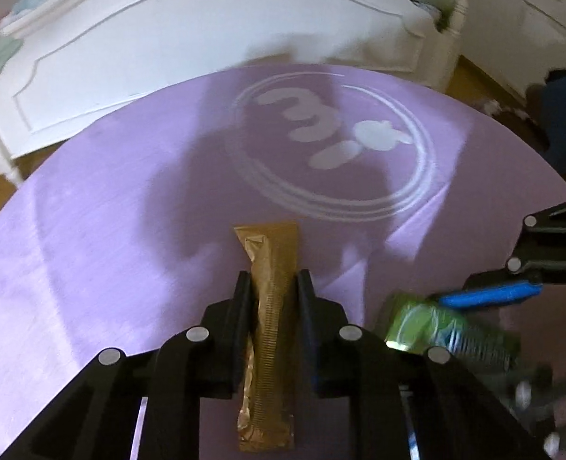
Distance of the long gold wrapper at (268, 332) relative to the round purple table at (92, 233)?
around 10.8 cm
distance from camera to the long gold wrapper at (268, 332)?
around 9.9 cm
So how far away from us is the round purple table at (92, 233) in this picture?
around 13.2 cm
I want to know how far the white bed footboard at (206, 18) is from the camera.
around 60.0 cm
